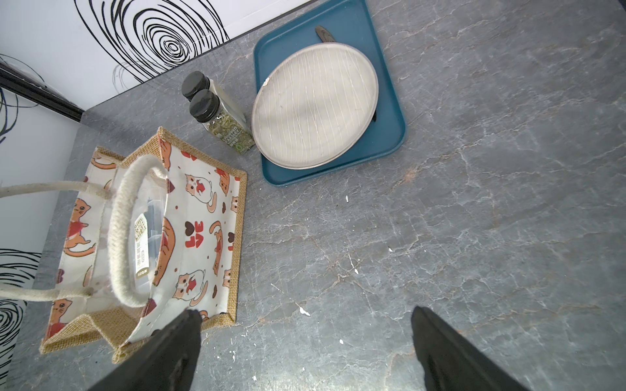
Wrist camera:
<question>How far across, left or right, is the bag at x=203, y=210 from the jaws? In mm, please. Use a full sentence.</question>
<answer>Taken left-right from the claw, the bag at x=203, y=210 is located 130 mm to the left.</answer>
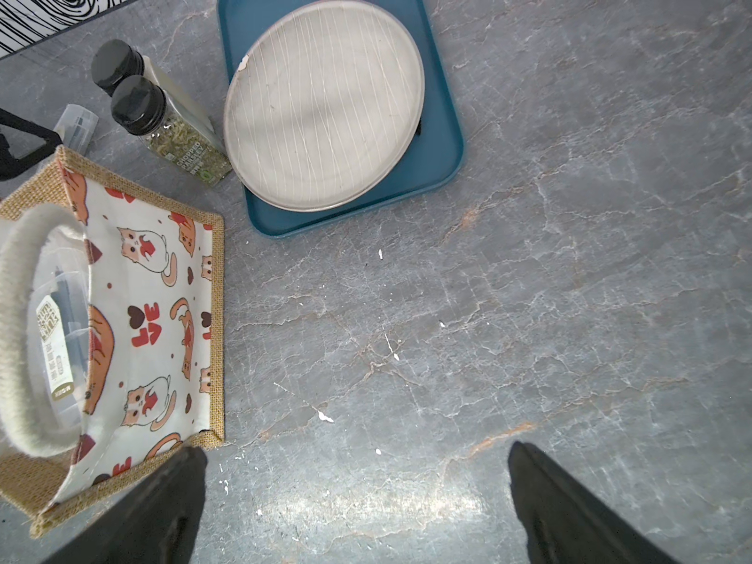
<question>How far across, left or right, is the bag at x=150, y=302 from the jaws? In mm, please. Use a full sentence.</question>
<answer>Taken left-right from the claw, the bag at x=150, y=302 is located 156 mm to the left.</answer>
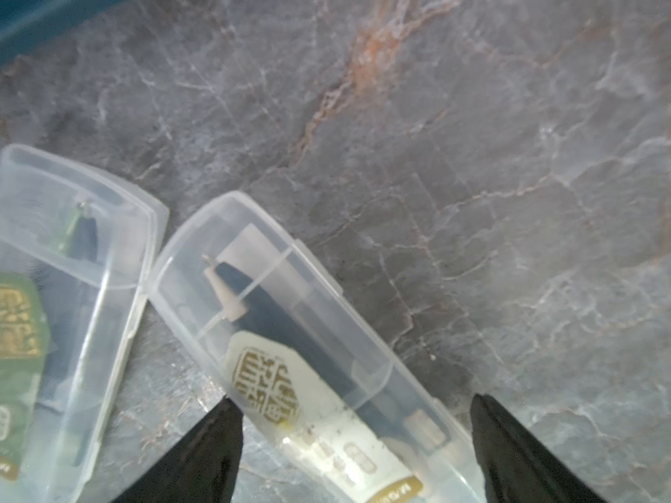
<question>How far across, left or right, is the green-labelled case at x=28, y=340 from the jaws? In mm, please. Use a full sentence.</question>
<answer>Taken left-right from the claw, the green-labelled case at x=28, y=340 is located 97 mm to the left.</answer>
